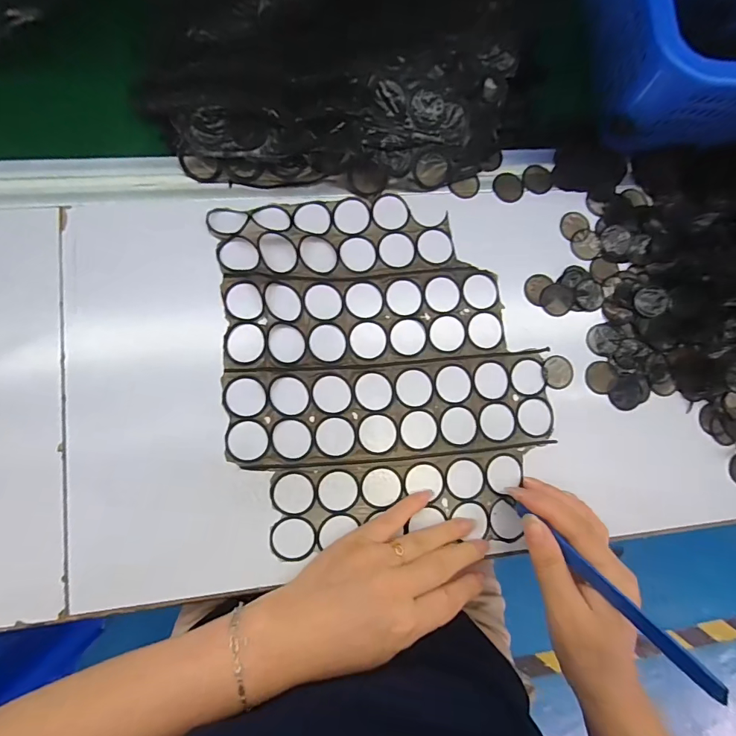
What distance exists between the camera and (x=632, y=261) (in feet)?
1.219

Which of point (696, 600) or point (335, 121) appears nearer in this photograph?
point (335, 121)

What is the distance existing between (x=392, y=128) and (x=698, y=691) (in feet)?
4.848

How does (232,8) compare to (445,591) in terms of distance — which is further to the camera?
(232,8)

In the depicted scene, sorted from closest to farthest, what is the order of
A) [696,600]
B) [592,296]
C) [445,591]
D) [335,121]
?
[445,591]
[335,121]
[592,296]
[696,600]

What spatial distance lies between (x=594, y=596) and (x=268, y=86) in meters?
0.433

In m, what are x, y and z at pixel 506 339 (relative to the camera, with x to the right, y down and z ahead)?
(0.116, -0.024, 0.351)

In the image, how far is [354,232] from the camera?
347mm

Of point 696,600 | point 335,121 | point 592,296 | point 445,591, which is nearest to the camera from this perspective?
point 445,591

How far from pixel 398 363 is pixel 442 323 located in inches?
1.96

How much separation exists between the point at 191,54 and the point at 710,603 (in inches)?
61.32

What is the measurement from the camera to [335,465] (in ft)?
1.062

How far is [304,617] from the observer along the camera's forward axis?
0.863 feet

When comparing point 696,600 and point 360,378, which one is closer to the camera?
point 360,378

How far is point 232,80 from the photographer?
1.072 feet

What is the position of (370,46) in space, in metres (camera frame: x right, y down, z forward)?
(0.002, -0.248, 0.323)

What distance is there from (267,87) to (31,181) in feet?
0.678

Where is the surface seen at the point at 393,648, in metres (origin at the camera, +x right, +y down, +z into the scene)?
(0.016, 0.172, 0.257)

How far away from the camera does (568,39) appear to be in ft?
1.246

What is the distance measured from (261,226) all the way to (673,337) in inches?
14.01

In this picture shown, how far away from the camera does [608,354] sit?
357 millimetres

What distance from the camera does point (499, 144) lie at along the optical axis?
0.371 m

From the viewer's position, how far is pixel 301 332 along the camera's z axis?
0.333m
